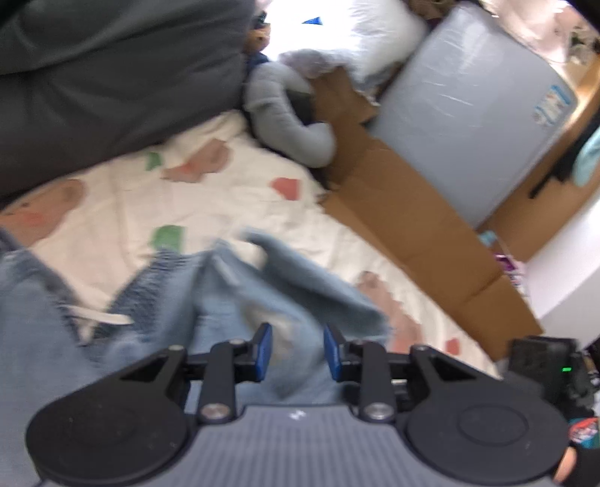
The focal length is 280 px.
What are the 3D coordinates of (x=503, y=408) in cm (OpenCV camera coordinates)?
(5.3, 3.9, 4.7)

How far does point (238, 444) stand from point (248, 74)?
71.2cm

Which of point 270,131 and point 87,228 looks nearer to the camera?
point 87,228

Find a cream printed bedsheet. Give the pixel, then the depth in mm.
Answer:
(243, 187), 517 mm

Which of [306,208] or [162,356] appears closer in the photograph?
[162,356]

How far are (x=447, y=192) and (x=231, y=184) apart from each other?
0.578 meters

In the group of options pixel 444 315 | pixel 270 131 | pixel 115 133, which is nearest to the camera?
pixel 115 133

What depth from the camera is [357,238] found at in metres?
0.670

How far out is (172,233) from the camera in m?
0.378

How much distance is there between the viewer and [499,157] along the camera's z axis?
1.832 feet

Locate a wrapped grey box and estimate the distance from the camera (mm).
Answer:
(468, 112), 558 mm

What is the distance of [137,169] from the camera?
16.78 inches

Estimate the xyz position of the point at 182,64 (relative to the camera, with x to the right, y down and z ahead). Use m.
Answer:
(-0.212, -0.357, 0.385)

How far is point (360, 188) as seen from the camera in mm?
789

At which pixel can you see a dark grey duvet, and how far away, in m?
(112, 75), 0.290 m

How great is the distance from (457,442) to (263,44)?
0.791m

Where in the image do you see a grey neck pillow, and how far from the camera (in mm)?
[288,124], 549 mm

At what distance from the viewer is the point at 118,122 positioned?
1.178 ft

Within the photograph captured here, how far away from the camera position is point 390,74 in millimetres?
624

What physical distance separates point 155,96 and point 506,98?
0.831 m

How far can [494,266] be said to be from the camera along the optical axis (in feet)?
1.995
